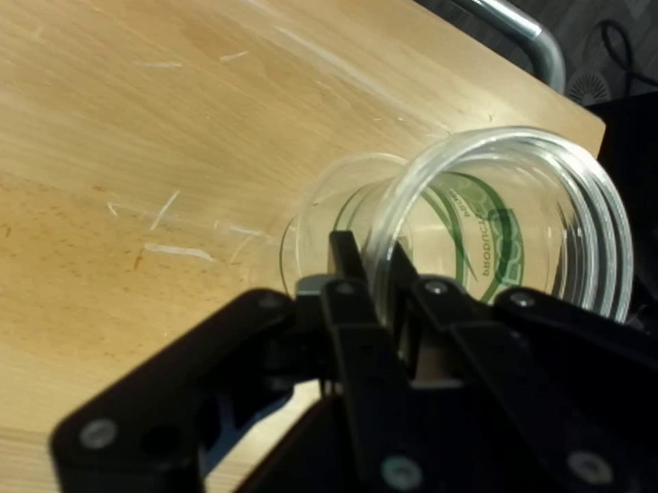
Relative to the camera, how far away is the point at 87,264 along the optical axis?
10.60 inches

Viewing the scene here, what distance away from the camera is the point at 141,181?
0.922 feet

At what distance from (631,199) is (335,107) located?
120.6 cm

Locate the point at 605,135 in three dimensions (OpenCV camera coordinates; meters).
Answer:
(0.751, -0.305, 1.448)

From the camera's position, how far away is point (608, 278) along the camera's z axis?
203mm

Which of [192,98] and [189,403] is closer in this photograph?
[189,403]

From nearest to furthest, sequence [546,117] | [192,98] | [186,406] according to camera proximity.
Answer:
[186,406]
[192,98]
[546,117]

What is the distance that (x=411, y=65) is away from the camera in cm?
36.3

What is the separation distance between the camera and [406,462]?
0.07 metres

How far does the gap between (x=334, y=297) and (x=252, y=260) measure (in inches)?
7.90

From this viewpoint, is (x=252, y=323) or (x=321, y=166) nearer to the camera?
(x=252, y=323)

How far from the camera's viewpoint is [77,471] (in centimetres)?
7.0

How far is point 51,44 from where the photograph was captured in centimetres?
25.8

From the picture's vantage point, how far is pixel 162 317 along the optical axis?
0.951 feet

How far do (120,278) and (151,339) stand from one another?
41mm

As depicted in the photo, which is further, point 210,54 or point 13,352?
point 210,54

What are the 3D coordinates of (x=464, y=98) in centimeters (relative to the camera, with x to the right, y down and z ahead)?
(10.0, -11.0, 38.6)

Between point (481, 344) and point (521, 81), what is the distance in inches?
14.48

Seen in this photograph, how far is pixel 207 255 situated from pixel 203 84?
0.336 ft

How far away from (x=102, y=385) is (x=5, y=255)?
89 millimetres

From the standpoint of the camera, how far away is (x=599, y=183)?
0.622 ft

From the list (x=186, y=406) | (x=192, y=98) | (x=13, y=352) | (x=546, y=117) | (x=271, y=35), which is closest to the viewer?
(x=186, y=406)

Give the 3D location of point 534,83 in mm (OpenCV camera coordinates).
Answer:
(162, -130, 417)
